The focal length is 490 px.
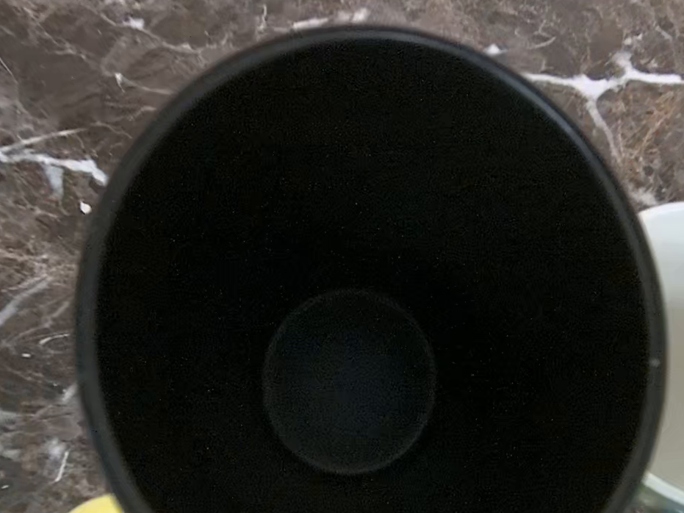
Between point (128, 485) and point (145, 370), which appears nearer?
point (128, 485)

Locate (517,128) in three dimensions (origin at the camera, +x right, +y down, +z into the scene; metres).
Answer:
(0.033, -0.022, 0.091)

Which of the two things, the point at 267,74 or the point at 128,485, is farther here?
the point at 267,74

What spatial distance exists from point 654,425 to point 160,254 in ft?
0.273

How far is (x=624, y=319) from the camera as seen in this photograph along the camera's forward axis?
7.8cm

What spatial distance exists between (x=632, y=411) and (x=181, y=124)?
0.267 feet

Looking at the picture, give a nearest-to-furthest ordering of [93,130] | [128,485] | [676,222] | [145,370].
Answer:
[128,485] < [145,370] < [676,222] < [93,130]

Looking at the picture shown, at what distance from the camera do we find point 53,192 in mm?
279

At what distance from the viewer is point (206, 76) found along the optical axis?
3.21 inches

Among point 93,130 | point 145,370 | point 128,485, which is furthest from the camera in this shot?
point 93,130

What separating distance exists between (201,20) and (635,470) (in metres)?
0.311

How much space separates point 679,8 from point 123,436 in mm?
352

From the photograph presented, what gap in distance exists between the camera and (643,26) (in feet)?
0.926

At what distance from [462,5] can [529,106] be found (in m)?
0.241

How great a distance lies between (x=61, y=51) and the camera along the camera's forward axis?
0.310 meters

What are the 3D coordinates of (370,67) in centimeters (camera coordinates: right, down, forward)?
(0.6, -3.0, 9.1)

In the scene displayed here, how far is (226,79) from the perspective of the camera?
0.269 feet

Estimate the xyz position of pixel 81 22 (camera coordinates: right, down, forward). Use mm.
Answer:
(-142, -120, 315)

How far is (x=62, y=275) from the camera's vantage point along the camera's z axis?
263 mm

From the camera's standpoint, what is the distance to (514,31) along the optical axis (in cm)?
28.9

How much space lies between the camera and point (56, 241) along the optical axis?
270 millimetres

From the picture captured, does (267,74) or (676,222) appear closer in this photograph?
(267,74)
